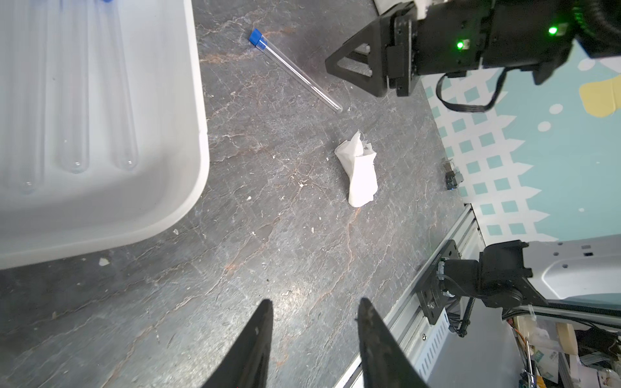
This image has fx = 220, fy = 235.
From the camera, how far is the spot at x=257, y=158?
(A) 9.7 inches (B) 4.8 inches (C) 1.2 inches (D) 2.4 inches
(A)
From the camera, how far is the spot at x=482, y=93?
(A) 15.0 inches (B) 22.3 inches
(B)
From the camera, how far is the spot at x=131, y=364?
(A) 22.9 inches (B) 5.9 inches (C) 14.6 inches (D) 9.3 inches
(B)
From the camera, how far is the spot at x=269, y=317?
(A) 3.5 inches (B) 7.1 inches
(A)
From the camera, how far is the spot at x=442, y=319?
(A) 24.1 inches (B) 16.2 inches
(B)
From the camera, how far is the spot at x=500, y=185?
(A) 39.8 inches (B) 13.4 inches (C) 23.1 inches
(C)
